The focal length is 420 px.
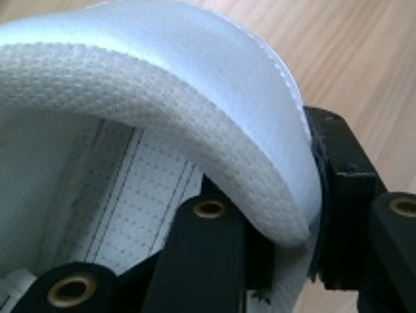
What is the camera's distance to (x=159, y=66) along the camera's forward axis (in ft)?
0.226

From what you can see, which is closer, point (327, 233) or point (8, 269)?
point (327, 233)

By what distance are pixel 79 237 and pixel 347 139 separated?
3.75 inches

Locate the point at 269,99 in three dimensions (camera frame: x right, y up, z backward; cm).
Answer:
(1.3, 1.2, -8.4)

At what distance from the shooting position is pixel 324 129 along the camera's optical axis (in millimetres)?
105

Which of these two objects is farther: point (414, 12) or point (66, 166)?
point (414, 12)

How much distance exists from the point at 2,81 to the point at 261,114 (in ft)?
0.145

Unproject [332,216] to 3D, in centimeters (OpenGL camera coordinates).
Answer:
(2.5, -1.2, -8.1)

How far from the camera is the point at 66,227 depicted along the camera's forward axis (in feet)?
0.477

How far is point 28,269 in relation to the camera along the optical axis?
0.433ft

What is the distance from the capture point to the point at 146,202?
146 mm

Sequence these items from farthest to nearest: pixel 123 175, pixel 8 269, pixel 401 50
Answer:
pixel 401 50 → pixel 123 175 → pixel 8 269

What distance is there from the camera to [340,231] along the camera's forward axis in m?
0.082

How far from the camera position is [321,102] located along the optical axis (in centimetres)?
20.3

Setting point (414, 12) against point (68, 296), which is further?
point (414, 12)

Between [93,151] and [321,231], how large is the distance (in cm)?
8.8

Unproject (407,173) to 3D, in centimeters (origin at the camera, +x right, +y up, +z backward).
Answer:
(9.9, -0.9, -19.9)

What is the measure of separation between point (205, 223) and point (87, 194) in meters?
0.083

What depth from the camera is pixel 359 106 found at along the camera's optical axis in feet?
0.665

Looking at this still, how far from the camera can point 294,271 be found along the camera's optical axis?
8.5 centimetres

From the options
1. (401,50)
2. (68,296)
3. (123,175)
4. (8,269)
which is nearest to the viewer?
(68,296)

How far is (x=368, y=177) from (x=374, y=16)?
0.515ft

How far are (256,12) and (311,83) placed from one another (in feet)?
0.151
